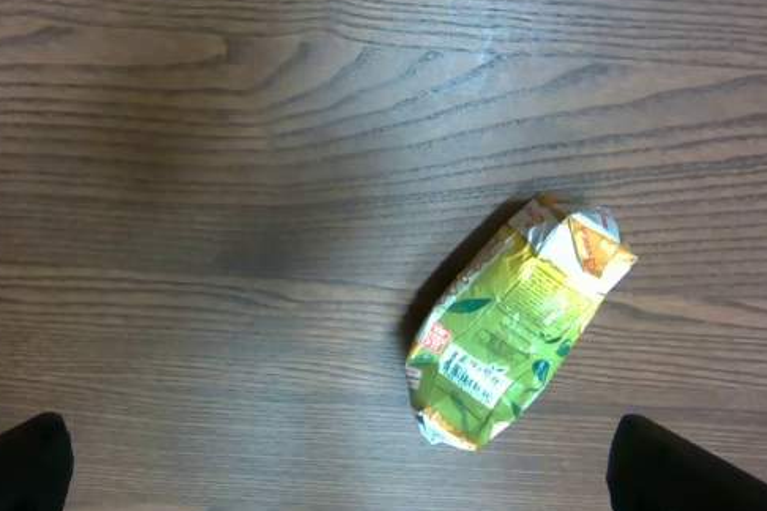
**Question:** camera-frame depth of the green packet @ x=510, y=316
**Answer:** 245 mm

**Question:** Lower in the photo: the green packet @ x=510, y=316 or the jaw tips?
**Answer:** the jaw tips

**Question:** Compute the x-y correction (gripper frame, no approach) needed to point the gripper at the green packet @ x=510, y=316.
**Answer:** 85 mm right, 59 mm down

